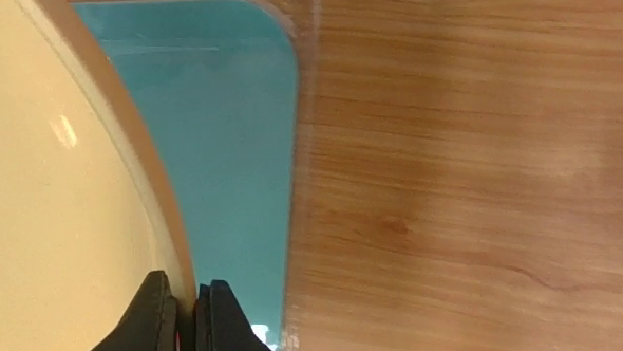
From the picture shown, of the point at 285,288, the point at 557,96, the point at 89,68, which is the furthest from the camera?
the point at 285,288

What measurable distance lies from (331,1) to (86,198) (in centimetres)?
16.2

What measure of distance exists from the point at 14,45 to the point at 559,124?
19.8 centimetres

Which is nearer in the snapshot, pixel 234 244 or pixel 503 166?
pixel 503 166

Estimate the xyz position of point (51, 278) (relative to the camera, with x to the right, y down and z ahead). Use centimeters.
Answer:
(-6.6, 2.6, 16.4)

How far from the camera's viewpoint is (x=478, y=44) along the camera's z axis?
27.0 centimetres

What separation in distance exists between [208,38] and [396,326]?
14.2 centimetres

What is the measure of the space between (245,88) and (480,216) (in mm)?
106

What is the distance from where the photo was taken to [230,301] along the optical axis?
123mm

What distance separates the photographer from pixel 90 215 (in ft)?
0.498

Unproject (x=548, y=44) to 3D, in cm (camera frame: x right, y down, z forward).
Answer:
(8.3, -4.6, 26.6)

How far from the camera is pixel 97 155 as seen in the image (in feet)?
0.471

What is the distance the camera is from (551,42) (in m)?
0.265

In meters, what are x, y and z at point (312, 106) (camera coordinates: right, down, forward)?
(-0.001, -0.028, 0.284)

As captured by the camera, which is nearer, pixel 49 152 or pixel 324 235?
pixel 49 152

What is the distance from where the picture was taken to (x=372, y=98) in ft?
0.915

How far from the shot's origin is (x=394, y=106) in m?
0.277

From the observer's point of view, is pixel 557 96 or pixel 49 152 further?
pixel 557 96

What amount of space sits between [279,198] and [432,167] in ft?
0.203

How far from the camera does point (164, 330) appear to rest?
0.349ft

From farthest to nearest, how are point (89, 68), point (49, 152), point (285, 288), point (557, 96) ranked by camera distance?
point (285, 288), point (557, 96), point (49, 152), point (89, 68)

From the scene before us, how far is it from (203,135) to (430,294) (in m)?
0.114

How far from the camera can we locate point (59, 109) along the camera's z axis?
14.1 centimetres
